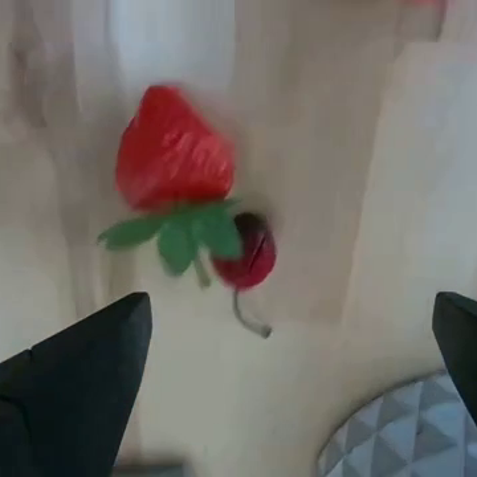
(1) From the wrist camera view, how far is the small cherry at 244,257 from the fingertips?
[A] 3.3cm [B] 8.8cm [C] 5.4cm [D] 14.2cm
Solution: A
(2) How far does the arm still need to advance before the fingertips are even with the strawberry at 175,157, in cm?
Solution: 1.4cm
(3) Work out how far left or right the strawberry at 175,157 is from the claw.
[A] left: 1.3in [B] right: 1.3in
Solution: A
